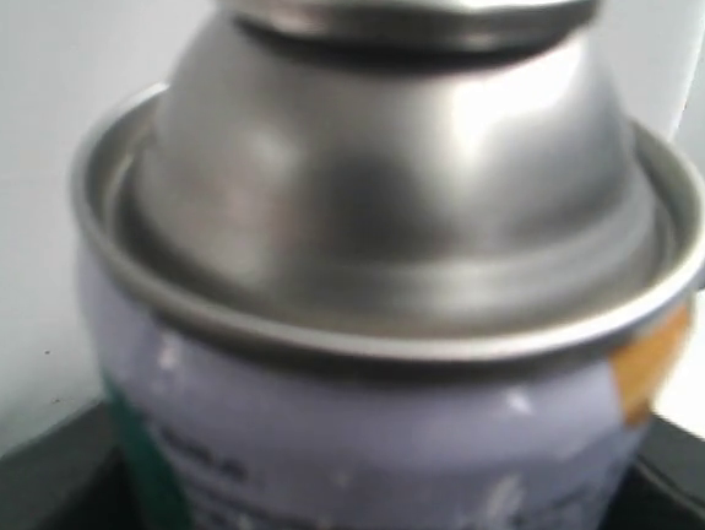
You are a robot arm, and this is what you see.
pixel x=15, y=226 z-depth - 15.0 inches
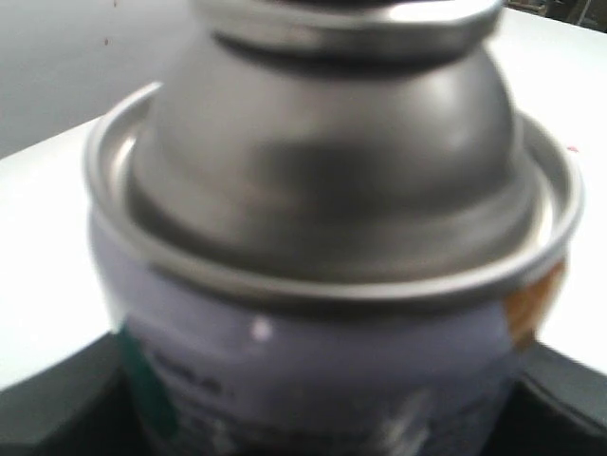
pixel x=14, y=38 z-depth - 13.5 inches
